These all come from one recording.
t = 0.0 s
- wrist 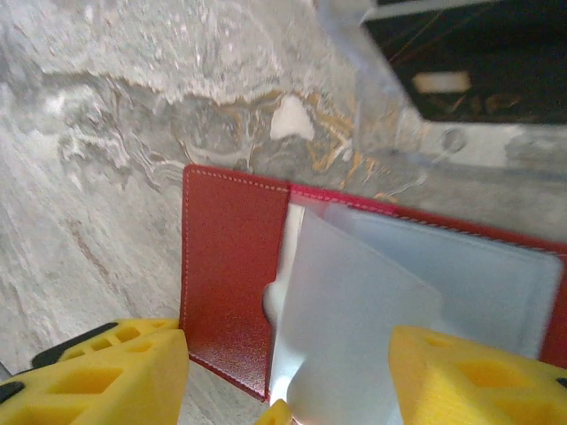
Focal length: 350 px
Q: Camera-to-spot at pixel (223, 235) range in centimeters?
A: 15.9
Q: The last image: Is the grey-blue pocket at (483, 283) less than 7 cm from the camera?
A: No
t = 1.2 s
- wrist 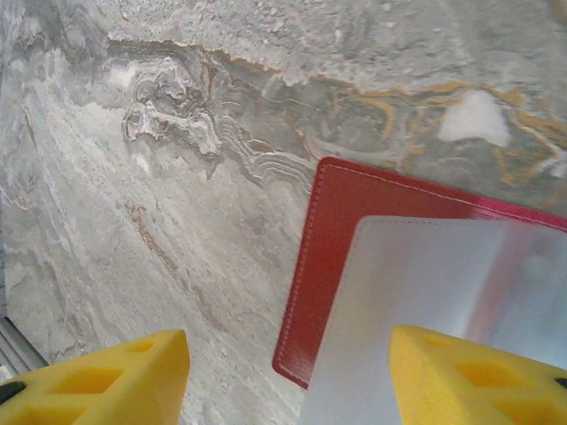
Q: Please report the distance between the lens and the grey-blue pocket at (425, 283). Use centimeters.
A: 12.6
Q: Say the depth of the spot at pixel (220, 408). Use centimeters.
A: 21.2
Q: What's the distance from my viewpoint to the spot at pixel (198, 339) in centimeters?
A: 21.8
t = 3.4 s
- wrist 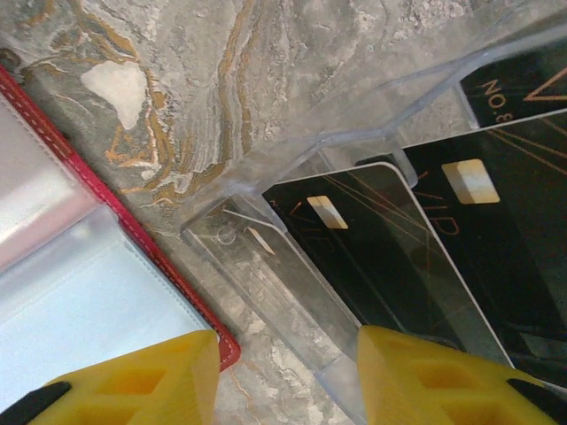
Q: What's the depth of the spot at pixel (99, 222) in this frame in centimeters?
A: 12.2
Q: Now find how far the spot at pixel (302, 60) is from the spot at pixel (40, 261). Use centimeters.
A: 11.8
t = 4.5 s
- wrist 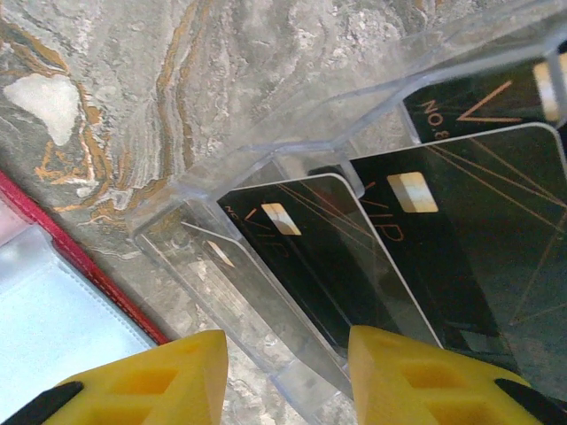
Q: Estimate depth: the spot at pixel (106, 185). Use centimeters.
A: 12.0
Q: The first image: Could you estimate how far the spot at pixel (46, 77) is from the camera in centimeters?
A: 27.1
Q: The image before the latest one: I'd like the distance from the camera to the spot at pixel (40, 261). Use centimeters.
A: 12.2
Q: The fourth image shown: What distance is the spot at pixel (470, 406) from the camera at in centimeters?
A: 5.9
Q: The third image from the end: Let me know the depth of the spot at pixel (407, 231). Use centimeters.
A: 12.7
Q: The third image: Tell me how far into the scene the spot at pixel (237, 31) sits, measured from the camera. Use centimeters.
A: 11.8
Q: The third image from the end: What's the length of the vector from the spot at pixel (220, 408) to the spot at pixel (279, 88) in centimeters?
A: 19.0
